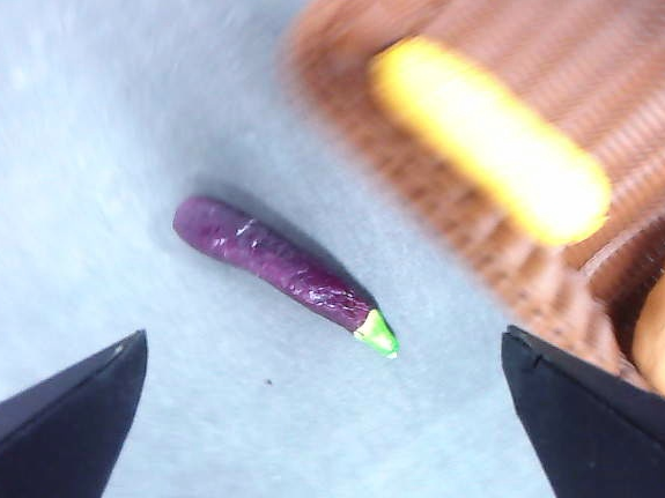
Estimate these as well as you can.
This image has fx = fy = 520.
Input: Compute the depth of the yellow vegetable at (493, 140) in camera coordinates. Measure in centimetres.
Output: 27 cm.
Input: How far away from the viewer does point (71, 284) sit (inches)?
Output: 15 in.
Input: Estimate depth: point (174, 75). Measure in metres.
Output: 0.41 m.
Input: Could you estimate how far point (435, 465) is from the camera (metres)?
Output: 0.34 m.
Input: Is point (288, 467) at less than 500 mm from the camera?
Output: Yep.
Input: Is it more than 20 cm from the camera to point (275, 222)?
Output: Yep.
